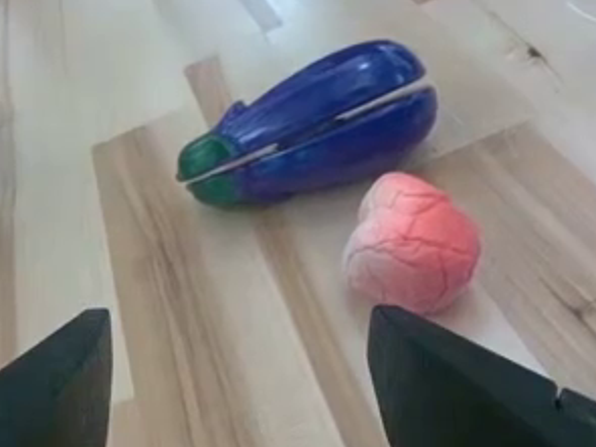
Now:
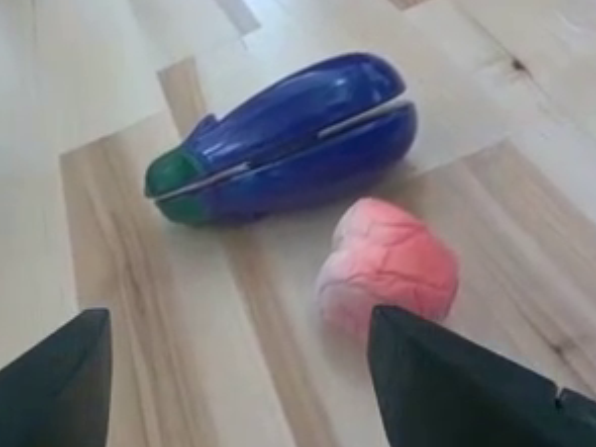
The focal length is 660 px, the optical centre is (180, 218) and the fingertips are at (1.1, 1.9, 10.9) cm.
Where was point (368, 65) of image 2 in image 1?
[390, 51]
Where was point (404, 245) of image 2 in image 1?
[427, 213]
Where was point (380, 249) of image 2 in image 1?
[405, 218]
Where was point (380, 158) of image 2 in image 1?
[402, 139]
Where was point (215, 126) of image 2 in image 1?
[243, 111]
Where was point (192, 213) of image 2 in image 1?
[224, 194]
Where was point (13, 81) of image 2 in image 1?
[43, 80]
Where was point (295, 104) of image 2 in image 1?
[321, 88]
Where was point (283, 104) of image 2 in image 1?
[309, 88]
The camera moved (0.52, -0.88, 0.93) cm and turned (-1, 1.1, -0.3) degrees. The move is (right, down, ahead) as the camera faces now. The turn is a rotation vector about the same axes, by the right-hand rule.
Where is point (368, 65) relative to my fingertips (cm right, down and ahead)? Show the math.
Match in image 1: (390, 51)
Lens distortion: small
With the camera's turn undone = (390, 51) rotated by (1, -1.1, 0.3) degrees = (378, 41)
Shift in y = 41 - 65 = -24 px
Pixels from centre = 41 - 218 = -177 px
Depth = (focal length · move down - pixels from centre · move ahead) / shift = (660 · (-0.88) - (-177) · 0.93) / (-24) = (-580.8 - (-164.61)) / (-24) = -416.19 / (-24) = 17.3 cm
Right of the camera = (x - centre x) · depth / focal length = (368 - 180) · 17.3 / 660 = 4.9 cm
Down from the camera = (y - centre y) · depth / focal length = (65 - 218) · 17.3 / 660 = -4.0 cm
Offset = (right, down, depth) - fingertips = (4.9, -4.0, 17.3) - (1.1, 1.9, 10.9) = (3.8, -5.9, 6.4) cm
Would the fingertips close on that exact spot? no
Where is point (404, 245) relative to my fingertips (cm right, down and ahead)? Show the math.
Match in image 1: (427, 213)
Lens distortion: small
With the camera's turn undone = (427, 213) rotated by (1, -1.1, 0.3) degrees = (413, 203)
Shift in y = 203 - 245 = -42 px
Pixels from centre = 203 - 218 = -15 px
Depth = (focal length · move down - pixels from centre · move ahead) / shift = (660 · (-0.88) - (-15) · 0.93) / (-42) = (-580.8 - (-13.95)) / (-42) = -566.85 / (-42) = 13.5 cm
Right of the camera = (x - centre x) · depth / focal length = (404 - 180) · 13.5 / 660 = 4.6 cm
Down from the camera = (y - centre y) · depth / focal length = (245 - 218) · 13.5 / 660 = 0.6 cm
Offset = (right, down, depth) - fingertips = (4.6, 0.6, 13.5) - (1.1, 1.9, 10.9) = (3.5, -1.3, 2.6) cm
Would the fingertips close on that exact spot? no
